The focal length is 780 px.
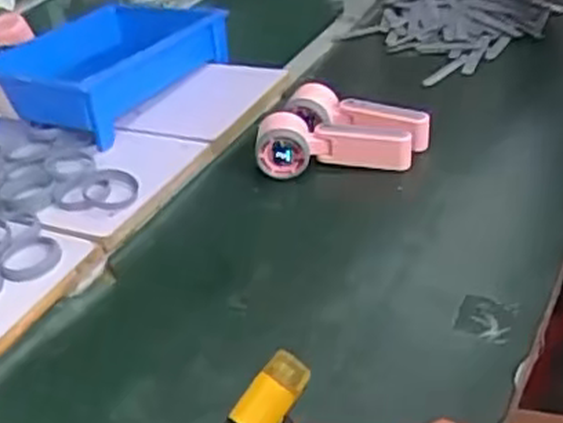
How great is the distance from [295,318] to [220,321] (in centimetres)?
6.6

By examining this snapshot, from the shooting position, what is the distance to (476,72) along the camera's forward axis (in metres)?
0.970

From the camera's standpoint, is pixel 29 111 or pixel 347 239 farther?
pixel 29 111

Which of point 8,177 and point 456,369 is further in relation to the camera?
point 8,177

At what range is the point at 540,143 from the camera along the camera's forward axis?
841 mm

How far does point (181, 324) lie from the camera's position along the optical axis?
662 mm

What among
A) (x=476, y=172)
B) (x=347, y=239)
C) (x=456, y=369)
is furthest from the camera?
(x=476, y=172)

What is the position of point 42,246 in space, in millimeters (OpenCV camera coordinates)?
(-236, 35, 765)

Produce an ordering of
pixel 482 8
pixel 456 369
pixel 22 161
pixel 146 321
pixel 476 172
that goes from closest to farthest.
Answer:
pixel 456 369 → pixel 146 321 → pixel 476 172 → pixel 22 161 → pixel 482 8

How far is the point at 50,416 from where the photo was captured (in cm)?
58.5

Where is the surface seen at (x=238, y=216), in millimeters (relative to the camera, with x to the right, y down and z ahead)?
(-45, 5, 803)

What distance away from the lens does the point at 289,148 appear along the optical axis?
2.693ft

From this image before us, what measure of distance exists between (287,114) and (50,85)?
0.902ft

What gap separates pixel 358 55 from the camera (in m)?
1.038

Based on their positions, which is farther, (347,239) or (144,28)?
(144,28)

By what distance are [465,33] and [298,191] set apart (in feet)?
1.204

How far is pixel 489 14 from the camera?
106.8 centimetres

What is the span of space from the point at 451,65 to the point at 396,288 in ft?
1.339

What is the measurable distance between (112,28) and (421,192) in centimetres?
59.7

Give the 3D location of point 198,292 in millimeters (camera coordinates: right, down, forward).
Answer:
(-76, 74, 710)

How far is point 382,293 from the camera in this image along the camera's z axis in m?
0.680

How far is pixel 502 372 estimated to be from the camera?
584mm

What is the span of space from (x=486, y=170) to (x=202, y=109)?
0.428 m
